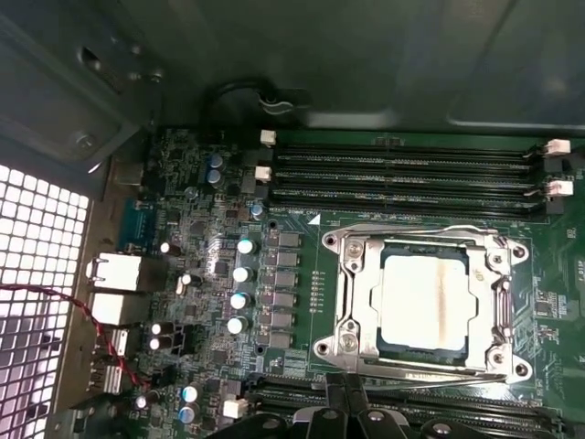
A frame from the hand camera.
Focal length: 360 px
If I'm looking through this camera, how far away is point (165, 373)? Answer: about 18.6 centimeters
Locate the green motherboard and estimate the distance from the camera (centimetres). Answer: (301, 274), 18.9 centimeters
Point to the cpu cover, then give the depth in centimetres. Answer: (352, 302), 18.1 centimeters
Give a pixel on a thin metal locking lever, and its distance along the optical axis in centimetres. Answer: (467, 381), 17.3 centimeters
